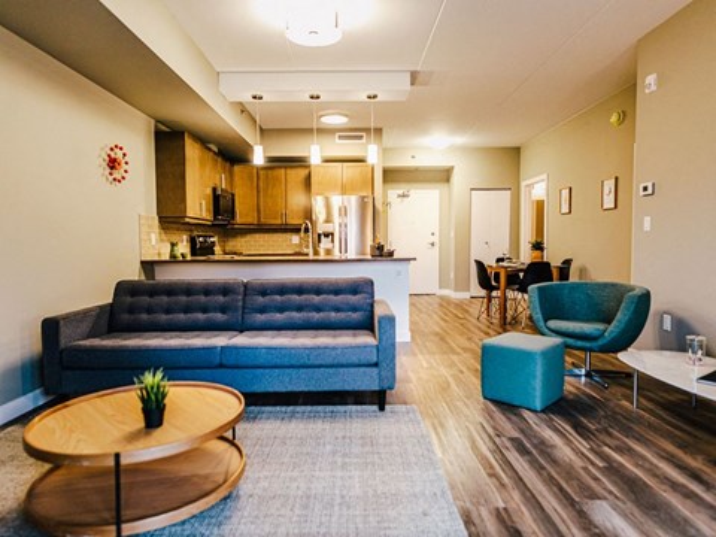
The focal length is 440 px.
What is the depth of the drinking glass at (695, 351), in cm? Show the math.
Opposite edges: (695, 335), (695, 364)
Real size ≈ 18.4 cm
Size in the image = 364 - 335 = 29 px
Depth = focal length × real size / size in the image = 440 × 18.4 / 29 = 279.2 cm
